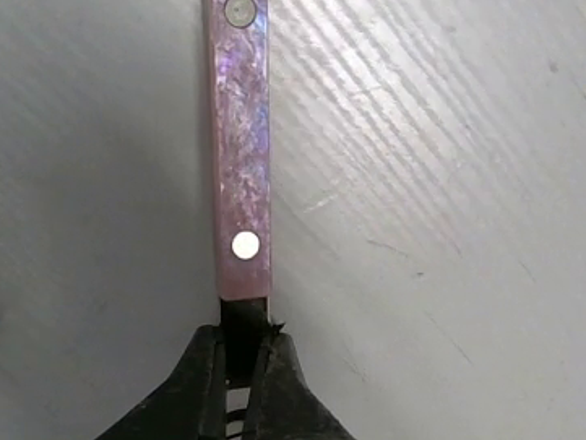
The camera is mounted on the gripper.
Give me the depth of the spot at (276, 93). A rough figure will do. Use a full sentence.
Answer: The spot at (276, 93) sits 14 centimeters from the camera.
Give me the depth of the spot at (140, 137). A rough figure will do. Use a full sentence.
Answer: The spot at (140, 137) sits 14 centimeters from the camera.
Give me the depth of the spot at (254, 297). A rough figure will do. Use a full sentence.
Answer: The spot at (254, 297) sits 14 centimeters from the camera.
